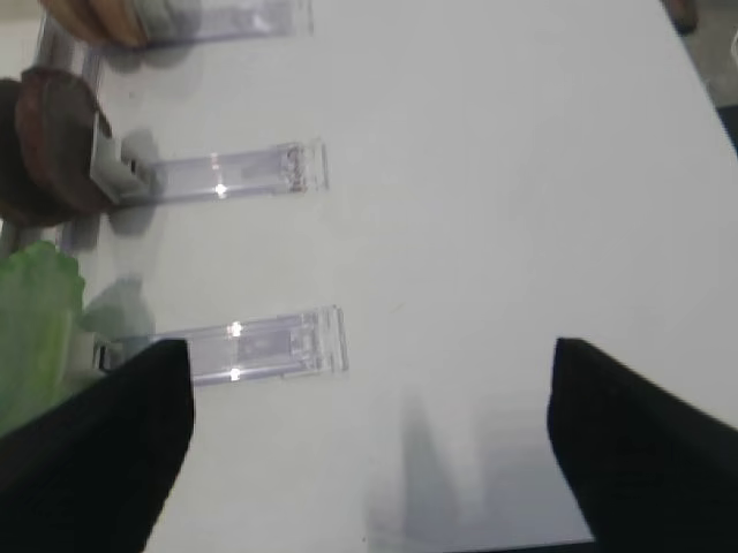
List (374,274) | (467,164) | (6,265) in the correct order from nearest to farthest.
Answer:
(6,265) < (374,274) < (467,164)

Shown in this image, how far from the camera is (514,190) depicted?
37.3cm

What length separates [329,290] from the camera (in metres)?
0.345

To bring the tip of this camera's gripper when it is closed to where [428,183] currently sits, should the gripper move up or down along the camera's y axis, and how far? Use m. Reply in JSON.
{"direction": "up", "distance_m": 0.076}

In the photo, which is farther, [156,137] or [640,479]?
[156,137]

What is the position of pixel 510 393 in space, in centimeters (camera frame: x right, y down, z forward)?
(7.7, 7.5, 31.5)

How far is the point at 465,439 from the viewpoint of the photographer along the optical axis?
1.002ft

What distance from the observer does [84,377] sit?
0.963 ft

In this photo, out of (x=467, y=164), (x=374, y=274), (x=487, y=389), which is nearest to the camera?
(x=487, y=389)

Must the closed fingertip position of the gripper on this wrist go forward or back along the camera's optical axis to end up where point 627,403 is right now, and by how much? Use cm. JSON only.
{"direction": "back", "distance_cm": 3.2}

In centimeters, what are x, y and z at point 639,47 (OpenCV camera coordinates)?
(20.1, -15.9, 42.7)

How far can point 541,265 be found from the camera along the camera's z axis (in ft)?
1.145

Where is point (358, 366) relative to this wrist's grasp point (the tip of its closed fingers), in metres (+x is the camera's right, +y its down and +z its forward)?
(-0.008, 0.037, 0.201)

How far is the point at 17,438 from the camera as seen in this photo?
7.9 cm

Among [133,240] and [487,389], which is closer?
[487,389]

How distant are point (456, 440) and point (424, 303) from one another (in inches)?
3.16

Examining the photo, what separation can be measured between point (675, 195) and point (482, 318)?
156 millimetres

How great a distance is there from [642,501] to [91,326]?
328 millimetres

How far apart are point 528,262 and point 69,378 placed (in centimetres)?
26.3

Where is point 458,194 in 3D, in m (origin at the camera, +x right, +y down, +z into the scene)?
(0.057, -0.043, 0.373)

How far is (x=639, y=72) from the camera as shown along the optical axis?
1.365 feet

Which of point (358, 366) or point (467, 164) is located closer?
point (358, 366)

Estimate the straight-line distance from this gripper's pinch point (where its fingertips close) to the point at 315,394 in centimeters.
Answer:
20.4

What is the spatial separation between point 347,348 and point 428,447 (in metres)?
0.071

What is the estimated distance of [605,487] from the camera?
0.098m

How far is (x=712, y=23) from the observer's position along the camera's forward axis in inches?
58.18

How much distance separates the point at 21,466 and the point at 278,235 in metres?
0.295
